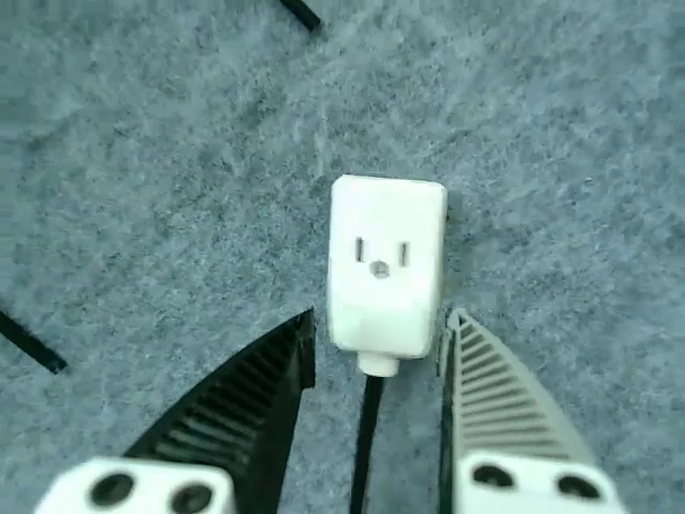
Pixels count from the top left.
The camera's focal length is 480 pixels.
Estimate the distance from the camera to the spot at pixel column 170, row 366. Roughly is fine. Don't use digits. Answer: one hundred sixty-two millimetres
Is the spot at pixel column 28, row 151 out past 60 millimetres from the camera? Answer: yes
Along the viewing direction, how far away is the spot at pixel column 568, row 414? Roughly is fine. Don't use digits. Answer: one hundred fifty-two millimetres
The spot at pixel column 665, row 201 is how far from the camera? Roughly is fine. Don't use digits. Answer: one hundred thirty-eight millimetres
